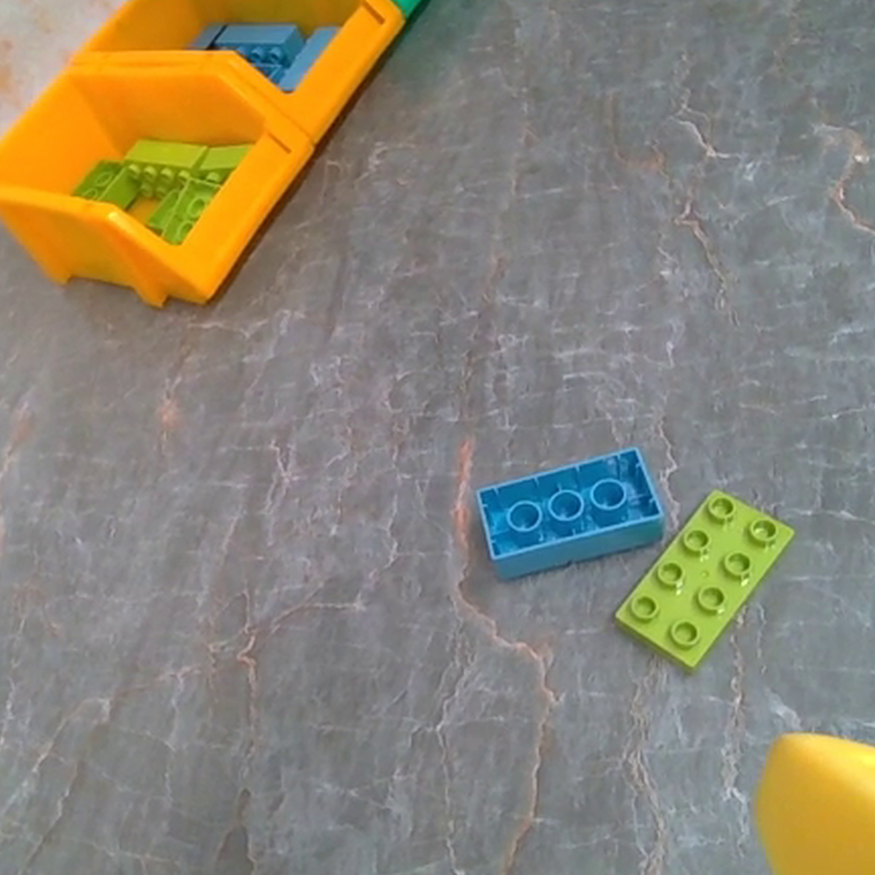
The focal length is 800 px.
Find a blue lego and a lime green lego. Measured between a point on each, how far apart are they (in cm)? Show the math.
Blue lego: pixel (596, 507), depth ≈ 29.6 cm
Lime green lego: pixel (728, 547), depth ≈ 28.5 cm
Difference in the image plane ≈ 4.6 cm
Depth difference = 29.6 - 28.5 = 1.1 cm
Straight-line distance = √(difference in the image plane² + depth difference²) = √(4.6² + 1.1²) = 4.7 cm
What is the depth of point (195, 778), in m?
0.315
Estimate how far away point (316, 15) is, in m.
0.530
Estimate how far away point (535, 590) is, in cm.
31.0
